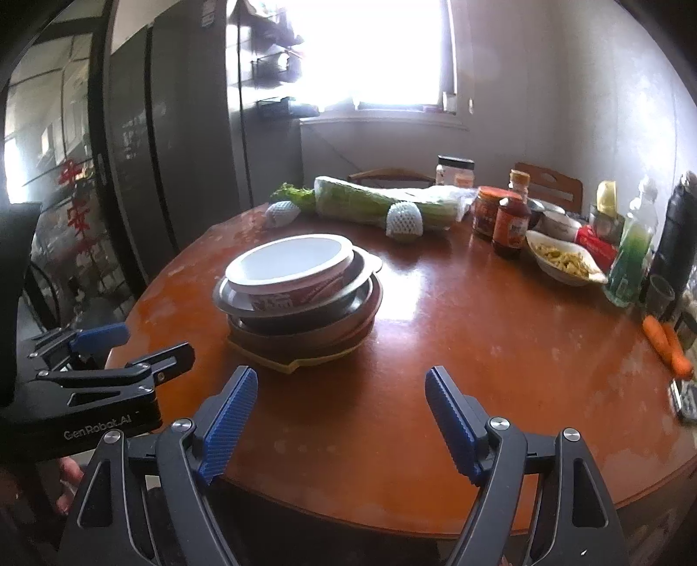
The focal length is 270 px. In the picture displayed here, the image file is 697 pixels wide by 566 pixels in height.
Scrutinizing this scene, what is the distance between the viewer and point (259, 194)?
41.39 inches

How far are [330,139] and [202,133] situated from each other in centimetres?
74.3

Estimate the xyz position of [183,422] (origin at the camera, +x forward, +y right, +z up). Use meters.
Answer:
(0.070, -0.053, -0.041)

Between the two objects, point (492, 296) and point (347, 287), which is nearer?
point (347, 287)

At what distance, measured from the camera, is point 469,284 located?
343mm

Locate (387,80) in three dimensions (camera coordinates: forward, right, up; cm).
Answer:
(112.0, 24.0, 120.5)

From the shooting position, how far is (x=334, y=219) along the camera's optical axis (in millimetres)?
541

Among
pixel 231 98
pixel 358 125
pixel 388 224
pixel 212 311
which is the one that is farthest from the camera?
pixel 358 125

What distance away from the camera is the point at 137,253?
1.282 meters

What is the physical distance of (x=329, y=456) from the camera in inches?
6.62

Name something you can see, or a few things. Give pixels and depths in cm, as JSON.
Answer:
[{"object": "steel bowl", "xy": [227, 296], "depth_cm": 20.9}, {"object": "yellow-rimmed brown dish", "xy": [279, 362], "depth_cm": 20.4}]

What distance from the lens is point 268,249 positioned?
0.252 meters

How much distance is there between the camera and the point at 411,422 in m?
0.189

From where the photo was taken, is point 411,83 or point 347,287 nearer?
point 347,287

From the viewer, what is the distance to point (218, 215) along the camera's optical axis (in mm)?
986

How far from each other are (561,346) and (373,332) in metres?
0.229

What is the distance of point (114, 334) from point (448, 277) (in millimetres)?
390

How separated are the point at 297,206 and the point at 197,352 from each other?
367 millimetres
